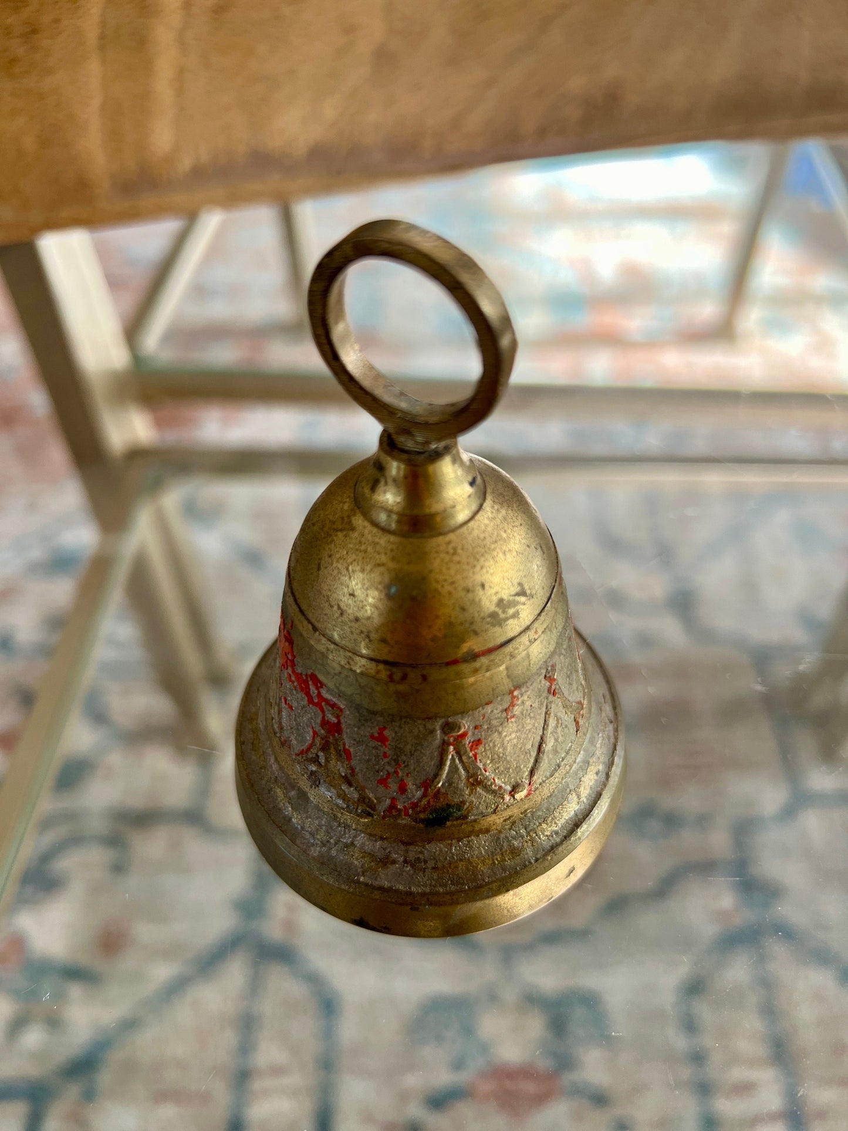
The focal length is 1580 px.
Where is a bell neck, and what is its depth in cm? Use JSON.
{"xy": [419, 489], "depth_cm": 21.4}
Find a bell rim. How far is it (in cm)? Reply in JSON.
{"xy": [446, 904], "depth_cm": 23.8}
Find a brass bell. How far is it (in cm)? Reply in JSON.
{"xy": [423, 662], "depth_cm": 21.7}
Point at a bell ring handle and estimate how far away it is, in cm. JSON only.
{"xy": [369, 378], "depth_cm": 20.7}
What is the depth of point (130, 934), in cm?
28.7
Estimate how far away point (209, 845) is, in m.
0.297
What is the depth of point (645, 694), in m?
0.324
